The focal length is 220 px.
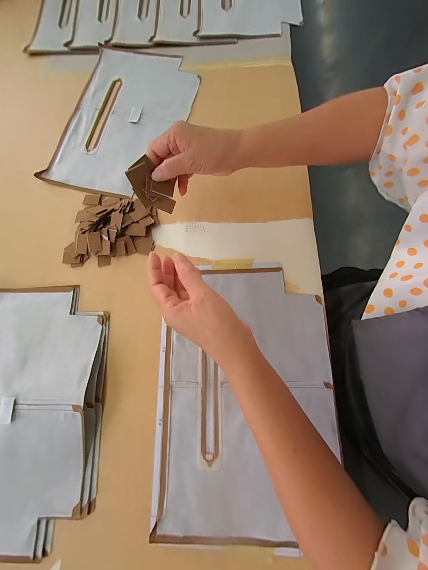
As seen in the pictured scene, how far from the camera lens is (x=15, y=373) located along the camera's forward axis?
0.311 meters

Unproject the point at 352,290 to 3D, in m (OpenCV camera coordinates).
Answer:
(0.265, 0.011, 0.416)

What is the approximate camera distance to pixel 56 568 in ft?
0.905

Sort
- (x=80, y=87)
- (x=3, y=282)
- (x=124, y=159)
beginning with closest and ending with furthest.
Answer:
(x=3, y=282)
(x=124, y=159)
(x=80, y=87)

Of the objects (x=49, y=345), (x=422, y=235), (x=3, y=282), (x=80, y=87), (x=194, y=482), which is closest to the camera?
(x=422, y=235)

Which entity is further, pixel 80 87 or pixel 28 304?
pixel 80 87

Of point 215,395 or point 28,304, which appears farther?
point 28,304

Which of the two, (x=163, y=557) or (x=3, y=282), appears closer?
(x=163, y=557)

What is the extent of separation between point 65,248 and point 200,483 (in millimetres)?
409

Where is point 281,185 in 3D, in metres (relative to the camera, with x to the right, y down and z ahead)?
(0.117, -0.172, 0.377)

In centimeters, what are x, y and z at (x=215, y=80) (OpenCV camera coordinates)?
(0.3, -41.6, 44.2)

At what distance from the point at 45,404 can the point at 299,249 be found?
0.434 m

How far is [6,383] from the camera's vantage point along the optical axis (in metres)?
0.307

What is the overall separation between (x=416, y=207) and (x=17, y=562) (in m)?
0.629

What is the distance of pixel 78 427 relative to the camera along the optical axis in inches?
11.66

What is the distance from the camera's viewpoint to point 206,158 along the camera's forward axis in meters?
0.275

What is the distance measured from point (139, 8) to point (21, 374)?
2.556 ft

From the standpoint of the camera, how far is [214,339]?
205 mm

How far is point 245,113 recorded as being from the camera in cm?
43.3

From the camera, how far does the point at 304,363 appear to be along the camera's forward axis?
0.307 metres

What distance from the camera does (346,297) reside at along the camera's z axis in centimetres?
41.8

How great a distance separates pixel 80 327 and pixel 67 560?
293 millimetres

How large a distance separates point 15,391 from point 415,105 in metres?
0.620
